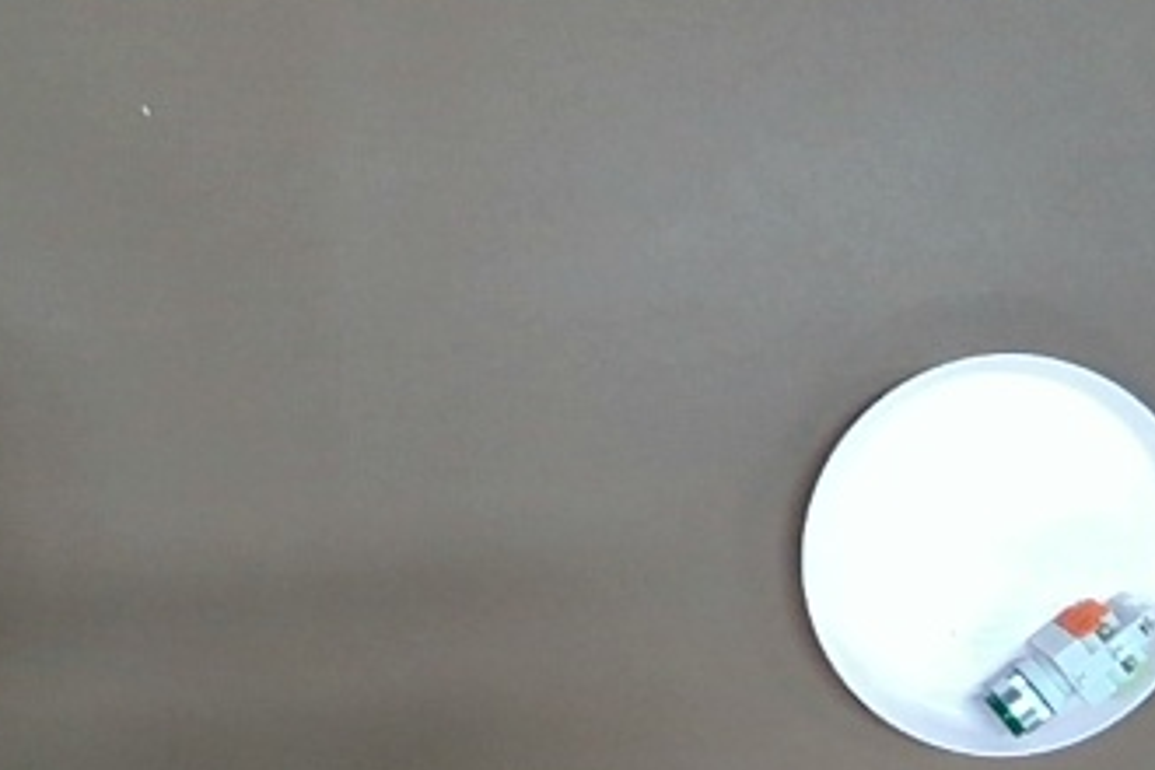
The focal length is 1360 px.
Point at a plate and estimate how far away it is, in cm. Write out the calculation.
Pixel: (1002, 488)
Edges: (1004, 355), (1004, 754)
Size in the image = 754 − 355 = 399 px
True size ≈ 18.4 cm
Depth = focal length × true size ÷ size in the image = 1360 × 18.4 ÷ 399 = 62.7 cm
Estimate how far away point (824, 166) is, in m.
0.621
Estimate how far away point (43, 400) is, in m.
0.634
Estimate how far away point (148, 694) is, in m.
0.643
